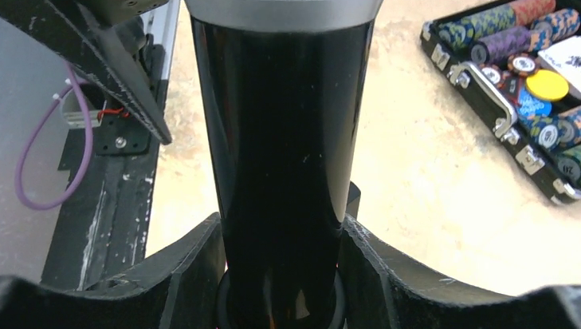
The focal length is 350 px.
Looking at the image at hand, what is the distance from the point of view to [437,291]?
0.209ft

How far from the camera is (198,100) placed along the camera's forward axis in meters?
0.50

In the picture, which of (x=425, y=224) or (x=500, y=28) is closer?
(x=425, y=224)

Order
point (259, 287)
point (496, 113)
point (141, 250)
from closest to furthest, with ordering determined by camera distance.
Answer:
point (259, 287) < point (141, 250) < point (496, 113)

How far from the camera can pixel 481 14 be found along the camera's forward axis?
0.50 meters

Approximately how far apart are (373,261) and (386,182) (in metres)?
0.35

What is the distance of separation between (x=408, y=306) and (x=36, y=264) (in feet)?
1.48

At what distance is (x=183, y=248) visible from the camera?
0.10 metres

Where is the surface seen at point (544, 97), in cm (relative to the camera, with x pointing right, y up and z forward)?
(32.6, 8.6, 44.8)

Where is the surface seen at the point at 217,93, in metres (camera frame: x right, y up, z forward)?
(-0.015, 0.014, 0.070)

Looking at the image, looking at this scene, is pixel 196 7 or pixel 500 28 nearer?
pixel 196 7

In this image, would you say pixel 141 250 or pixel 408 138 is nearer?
pixel 141 250

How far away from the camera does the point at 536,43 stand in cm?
48.2

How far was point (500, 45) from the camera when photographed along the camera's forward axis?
46.9 centimetres

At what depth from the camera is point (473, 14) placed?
50.4 cm

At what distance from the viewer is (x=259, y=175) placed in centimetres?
7.6

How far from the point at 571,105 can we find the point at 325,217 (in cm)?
51.1

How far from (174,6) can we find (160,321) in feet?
2.12

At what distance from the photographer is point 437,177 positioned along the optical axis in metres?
0.42

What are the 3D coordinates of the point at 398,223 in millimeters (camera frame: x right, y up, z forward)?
(123, -68, 395)

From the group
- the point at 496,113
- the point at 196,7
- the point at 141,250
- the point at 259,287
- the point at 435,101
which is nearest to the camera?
the point at 196,7
